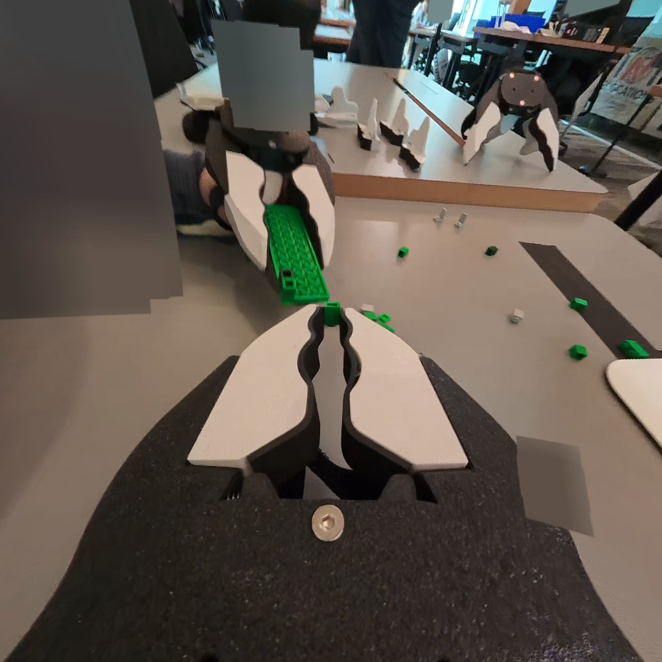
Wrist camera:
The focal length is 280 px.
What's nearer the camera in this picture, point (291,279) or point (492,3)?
point (291,279)
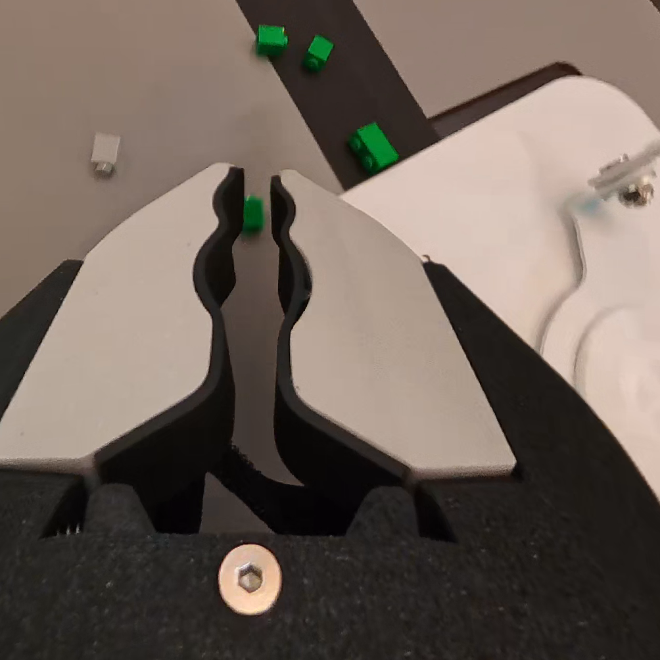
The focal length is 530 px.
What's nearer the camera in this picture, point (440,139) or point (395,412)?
point (395,412)
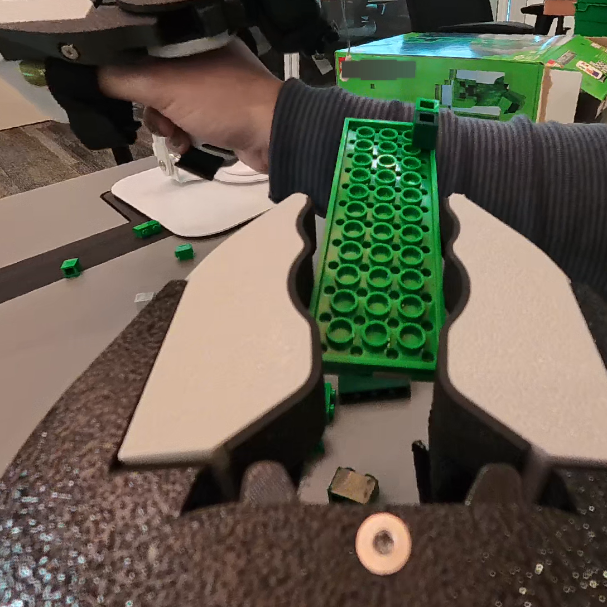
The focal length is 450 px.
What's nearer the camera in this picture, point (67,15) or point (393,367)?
point (393,367)
